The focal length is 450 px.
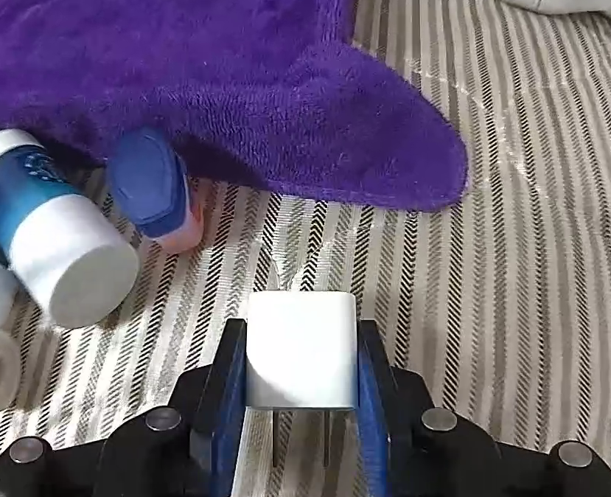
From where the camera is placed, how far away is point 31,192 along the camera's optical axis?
12.6 centimetres

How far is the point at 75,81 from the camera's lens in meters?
0.185

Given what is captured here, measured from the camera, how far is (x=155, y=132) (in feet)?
0.434

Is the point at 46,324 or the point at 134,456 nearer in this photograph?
the point at 134,456

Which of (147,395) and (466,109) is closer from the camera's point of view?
(147,395)

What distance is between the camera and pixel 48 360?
0.135m

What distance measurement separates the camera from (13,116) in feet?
0.461

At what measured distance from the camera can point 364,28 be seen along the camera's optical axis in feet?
0.645

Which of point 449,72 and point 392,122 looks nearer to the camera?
point 392,122

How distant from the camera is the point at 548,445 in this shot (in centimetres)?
11.9

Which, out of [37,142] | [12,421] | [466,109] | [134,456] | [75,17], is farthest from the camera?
[75,17]

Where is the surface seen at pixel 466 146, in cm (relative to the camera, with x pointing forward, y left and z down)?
(16.5, -6.2, -3.9)

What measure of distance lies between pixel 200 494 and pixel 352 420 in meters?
0.069

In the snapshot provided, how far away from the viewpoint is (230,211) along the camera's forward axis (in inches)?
6.16

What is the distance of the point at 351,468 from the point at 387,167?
0.094m

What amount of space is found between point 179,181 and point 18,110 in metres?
0.078

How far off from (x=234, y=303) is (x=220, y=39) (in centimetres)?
12.3

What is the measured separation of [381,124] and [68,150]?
118 mm

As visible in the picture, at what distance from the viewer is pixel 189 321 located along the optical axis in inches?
5.56

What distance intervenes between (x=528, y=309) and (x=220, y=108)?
11.9cm

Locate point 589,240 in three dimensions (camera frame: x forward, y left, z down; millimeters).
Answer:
(147, -107, -2)

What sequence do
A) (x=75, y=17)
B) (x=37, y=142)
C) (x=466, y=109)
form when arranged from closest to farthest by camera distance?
(x=37, y=142)
(x=466, y=109)
(x=75, y=17)

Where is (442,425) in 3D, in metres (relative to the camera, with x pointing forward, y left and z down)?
(0.076, -0.025, 0.033)
